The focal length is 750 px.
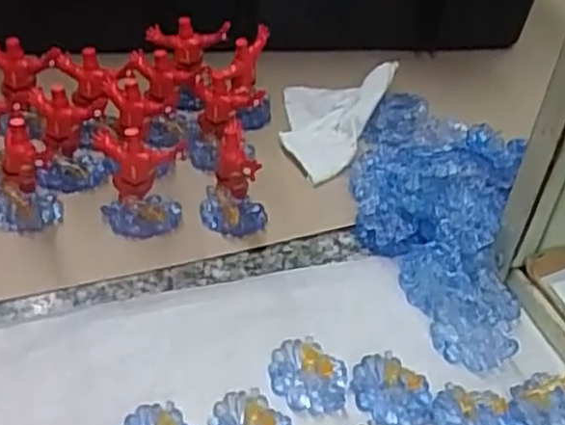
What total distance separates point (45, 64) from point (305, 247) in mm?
170

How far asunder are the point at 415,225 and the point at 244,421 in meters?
0.132

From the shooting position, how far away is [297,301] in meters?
0.349

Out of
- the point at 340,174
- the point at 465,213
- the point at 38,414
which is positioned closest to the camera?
the point at 38,414

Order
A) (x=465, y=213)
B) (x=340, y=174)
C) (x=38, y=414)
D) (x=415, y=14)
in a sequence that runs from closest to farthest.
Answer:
(x=38, y=414)
(x=465, y=213)
(x=340, y=174)
(x=415, y=14)

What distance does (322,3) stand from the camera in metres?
0.463

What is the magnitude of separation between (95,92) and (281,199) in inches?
4.55

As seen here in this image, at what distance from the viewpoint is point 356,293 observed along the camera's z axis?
0.353 metres

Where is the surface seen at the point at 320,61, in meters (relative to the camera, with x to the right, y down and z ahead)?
(0.025, -0.099, 0.494)

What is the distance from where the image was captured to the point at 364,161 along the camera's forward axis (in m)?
0.407

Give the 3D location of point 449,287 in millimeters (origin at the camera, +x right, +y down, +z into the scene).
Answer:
(78, 35, 350)

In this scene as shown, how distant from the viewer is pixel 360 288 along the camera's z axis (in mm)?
355

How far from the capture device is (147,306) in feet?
1.112

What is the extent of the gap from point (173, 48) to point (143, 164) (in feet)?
0.353

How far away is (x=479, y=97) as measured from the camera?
1.637 feet

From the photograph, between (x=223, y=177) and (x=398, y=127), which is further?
(x=398, y=127)

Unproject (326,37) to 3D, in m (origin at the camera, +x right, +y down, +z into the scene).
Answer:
(0.029, -0.114, 0.490)

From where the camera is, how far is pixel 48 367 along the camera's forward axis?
1.035 feet

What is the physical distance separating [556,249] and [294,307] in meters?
0.127

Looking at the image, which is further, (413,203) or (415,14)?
(415,14)

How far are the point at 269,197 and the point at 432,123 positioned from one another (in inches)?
4.32

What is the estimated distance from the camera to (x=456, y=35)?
510 millimetres

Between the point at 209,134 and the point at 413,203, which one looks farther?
the point at 209,134
